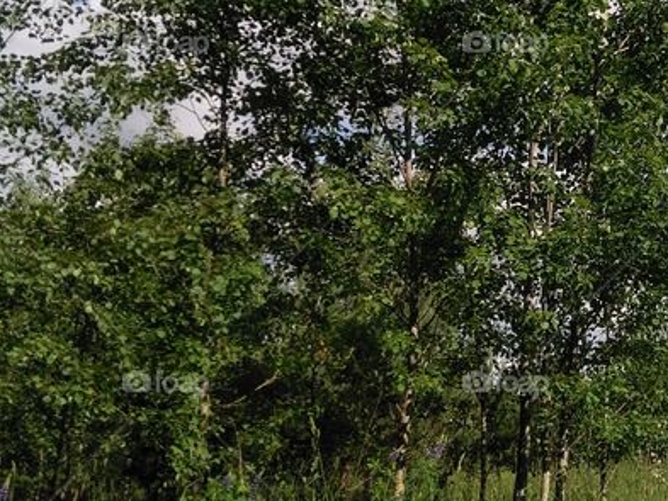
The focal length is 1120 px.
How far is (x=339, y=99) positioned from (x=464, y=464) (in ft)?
16.8

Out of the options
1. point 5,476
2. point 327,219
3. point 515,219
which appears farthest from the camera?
point 5,476

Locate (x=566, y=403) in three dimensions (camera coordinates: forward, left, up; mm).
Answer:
(10705, -2227, -1455)

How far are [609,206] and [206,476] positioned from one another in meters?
5.03

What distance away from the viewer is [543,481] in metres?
12.9

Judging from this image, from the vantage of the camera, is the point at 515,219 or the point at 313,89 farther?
the point at 313,89

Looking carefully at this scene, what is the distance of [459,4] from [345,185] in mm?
2283

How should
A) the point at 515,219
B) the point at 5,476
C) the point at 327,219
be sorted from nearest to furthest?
the point at 515,219, the point at 327,219, the point at 5,476

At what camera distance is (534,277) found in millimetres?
10987

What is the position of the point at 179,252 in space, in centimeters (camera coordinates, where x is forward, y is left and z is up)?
(1197, 158, 0)

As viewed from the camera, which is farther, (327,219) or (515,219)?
(327,219)

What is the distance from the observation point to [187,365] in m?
11.5

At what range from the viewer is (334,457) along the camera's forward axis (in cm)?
1397

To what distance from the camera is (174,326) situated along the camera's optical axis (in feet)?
39.0

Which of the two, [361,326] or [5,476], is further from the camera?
[5,476]

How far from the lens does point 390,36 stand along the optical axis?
11.4 meters

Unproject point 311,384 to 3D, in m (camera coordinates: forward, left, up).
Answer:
(12.59, 0.21, -1.45)

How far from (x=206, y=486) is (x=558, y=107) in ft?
17.4

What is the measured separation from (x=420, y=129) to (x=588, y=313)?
254 centimetres

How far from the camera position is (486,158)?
11.3 meters

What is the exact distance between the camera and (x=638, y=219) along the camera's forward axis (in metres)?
10.5

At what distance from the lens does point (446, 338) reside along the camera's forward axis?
11325 mm

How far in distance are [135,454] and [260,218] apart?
355 centimetres
